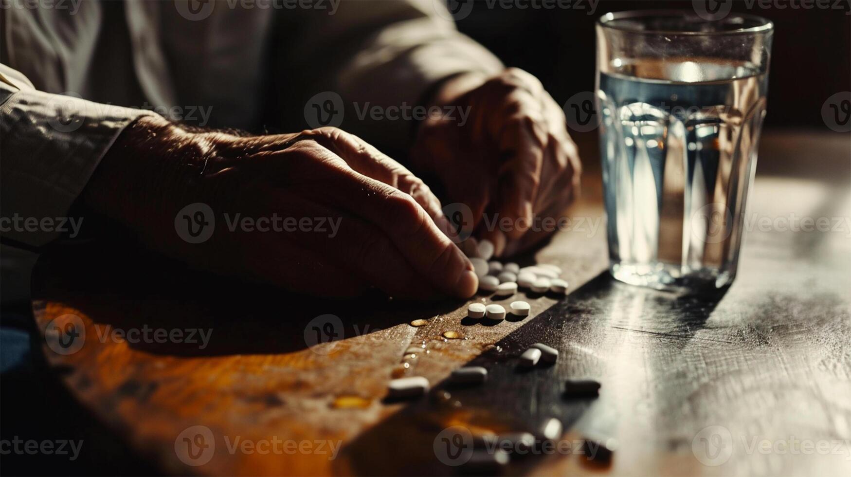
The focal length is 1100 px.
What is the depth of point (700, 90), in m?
0.474
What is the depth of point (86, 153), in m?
0.469
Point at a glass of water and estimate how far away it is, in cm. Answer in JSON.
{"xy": [678, 140], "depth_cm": 49.0}
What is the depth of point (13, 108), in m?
0.468
